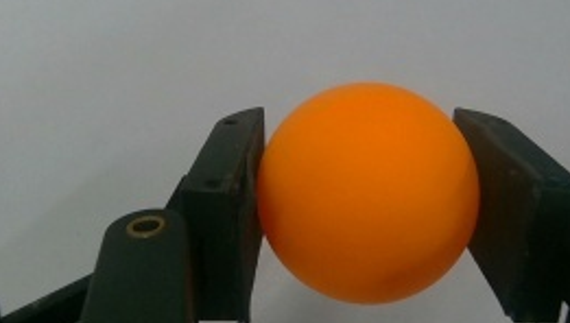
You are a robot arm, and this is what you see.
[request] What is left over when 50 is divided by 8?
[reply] A remainder of 2
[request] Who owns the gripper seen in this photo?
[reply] I can't tell who owns the gripper from a photo.
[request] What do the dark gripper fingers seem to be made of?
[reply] Hard plastic or painted metal
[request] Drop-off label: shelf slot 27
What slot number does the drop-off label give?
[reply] The label gives slot number 27.
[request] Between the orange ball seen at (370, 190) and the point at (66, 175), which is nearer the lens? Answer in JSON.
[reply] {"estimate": "orange ball seen at (370, 190)"}
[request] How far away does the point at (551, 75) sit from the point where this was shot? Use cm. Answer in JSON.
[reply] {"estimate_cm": 19.1}
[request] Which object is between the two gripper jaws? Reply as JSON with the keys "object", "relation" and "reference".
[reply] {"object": "orange ball", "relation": "between", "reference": "gripper jaws"}
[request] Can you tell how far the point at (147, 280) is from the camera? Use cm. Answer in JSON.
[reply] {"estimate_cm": 6.3}
